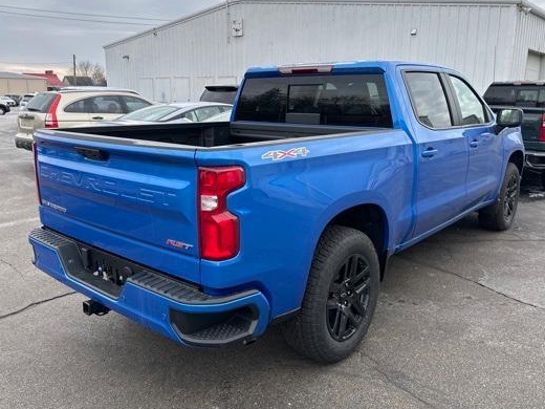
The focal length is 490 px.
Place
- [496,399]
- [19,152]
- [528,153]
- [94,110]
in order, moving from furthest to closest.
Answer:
[19,152]
[94,110]
[528,153]
[496,399]

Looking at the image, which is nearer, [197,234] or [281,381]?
[197,234]

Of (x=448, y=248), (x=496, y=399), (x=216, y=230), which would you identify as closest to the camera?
(x=216, y=230)

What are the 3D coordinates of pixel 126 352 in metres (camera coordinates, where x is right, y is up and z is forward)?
(-1.01, -1.02, 3.43)

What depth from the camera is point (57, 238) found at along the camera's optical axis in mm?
3316

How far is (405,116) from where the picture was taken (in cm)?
375

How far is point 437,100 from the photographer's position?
14.3 ft

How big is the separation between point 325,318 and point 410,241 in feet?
4.53

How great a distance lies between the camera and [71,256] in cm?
318

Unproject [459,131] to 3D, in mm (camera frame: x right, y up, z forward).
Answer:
(1680, 656, 4463)

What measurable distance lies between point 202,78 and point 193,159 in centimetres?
1973

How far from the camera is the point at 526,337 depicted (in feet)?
12.0

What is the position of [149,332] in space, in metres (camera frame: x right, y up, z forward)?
(-0.92, -0.96, 3.71)

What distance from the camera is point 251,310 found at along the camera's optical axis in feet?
8.46

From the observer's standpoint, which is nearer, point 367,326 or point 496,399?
point 496,399

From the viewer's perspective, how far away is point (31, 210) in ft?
23.7

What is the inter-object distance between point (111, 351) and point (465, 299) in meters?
2.92

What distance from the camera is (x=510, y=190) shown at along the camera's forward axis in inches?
243

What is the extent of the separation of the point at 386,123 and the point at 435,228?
1182mm

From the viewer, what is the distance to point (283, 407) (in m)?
2.86

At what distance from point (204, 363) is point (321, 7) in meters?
16.1

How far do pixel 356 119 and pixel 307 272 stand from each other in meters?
1.66

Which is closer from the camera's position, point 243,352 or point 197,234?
point 197,234
